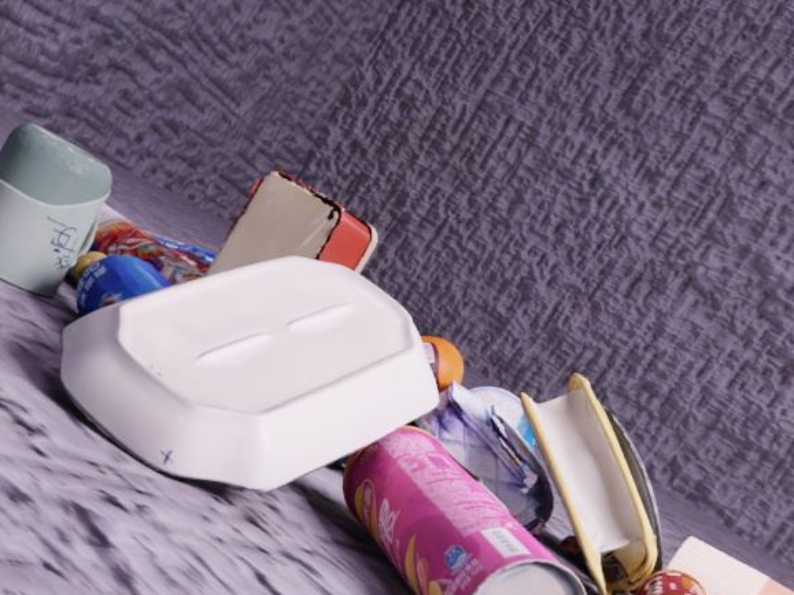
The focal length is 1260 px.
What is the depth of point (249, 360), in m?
0.731
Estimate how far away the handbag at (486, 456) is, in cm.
111.3
